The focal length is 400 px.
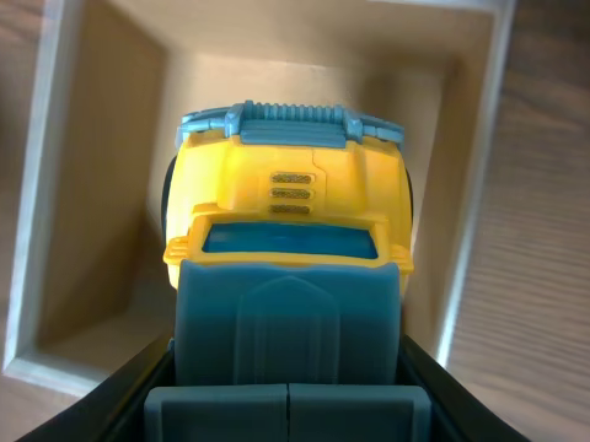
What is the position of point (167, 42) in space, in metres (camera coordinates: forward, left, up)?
(0.254, 0.082, 0.116)

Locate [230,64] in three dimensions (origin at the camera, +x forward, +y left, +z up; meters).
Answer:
(0.258, 0.042, 0.102)

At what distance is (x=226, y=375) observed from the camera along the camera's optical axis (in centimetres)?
7.4

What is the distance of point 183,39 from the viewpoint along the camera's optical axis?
248 mm

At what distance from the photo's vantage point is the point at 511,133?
0.24 meters

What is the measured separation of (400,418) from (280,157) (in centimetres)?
5.4

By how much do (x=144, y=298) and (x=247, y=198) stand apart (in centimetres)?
21.6

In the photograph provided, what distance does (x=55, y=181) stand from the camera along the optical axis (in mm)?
188

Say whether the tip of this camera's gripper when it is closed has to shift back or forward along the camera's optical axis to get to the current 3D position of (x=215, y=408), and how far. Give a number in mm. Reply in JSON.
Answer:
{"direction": "back", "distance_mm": 28}

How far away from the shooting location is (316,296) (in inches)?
2.92

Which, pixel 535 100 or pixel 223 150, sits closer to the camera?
pixel 223 150

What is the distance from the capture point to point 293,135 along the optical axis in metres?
0.09

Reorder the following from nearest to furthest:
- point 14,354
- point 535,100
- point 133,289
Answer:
point 14,354
point 535,100
point 133,289

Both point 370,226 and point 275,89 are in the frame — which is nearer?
point 370,226

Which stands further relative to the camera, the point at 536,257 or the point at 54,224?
the point at 536,257

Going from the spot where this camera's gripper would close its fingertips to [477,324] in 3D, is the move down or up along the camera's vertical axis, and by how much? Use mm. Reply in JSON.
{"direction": "down", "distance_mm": 29}

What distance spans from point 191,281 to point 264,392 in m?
0.02

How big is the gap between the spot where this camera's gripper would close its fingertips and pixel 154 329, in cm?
18.9

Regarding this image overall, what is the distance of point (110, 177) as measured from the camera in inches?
8.84

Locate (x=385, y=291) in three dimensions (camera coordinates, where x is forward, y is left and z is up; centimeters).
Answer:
(7.5, -1.7, -1.3)

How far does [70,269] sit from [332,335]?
0.19m

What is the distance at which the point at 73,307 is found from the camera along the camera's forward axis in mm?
219

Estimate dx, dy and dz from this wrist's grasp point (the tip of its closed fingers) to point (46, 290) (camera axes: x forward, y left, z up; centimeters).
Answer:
(10.1, 12.2, -0.1)

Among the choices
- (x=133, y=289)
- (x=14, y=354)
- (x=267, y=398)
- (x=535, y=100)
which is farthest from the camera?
(x=133, y=289)

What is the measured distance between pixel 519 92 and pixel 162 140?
224 mm

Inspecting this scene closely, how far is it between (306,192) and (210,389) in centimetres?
4.2

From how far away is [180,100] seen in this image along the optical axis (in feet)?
0.87
